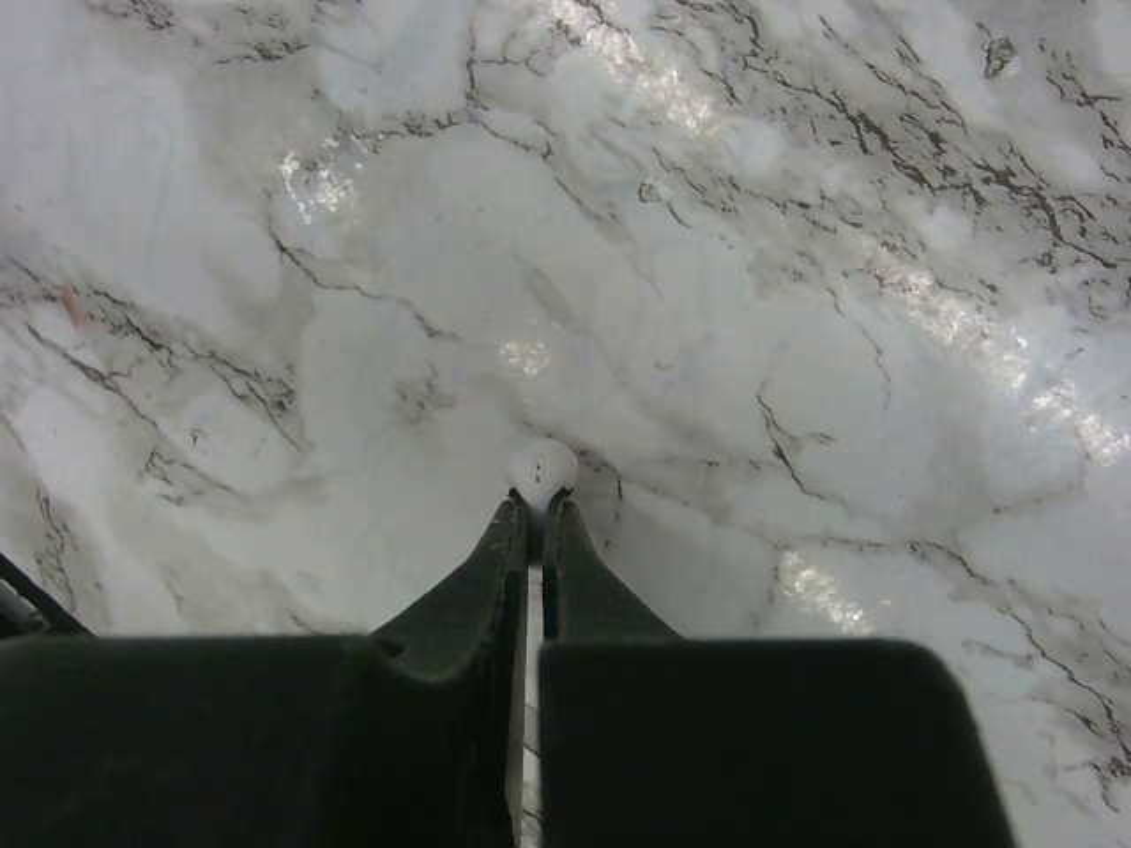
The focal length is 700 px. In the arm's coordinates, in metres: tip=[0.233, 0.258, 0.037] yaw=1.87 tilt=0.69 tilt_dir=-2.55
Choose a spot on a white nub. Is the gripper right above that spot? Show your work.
White nub: at (543, 469)
Where the gripper would land: (561, 493)
Error right in the picture ≈ -0.005 m
Error up in the picture ≈ 0.006 m
Picture right, in the arm's axes = (cos(yaw), sin(yaw)) = (cos(1.87), sin(1.87)) = (-0.295, 0.956)
Picture up, in the arm's axes = (-sin(yaw), cos(yaw)) = (-0.956, -0.295)
Move = error right × picture right + error up × picture up = -0.005 × (-0.295, 0.956) + 0.006 × (-0.956, -0.295) = (-0.004, -0.007) m
Target = tip + move = (0.233, 0.258) + (-0.004, -0.007) = (0.229, 0.251) m
Length of the move = √((-0.004)² + (-0.007)²) = 0.008 m
Lined up (within 0.02 m)? 0.008 < 0.02, so yes
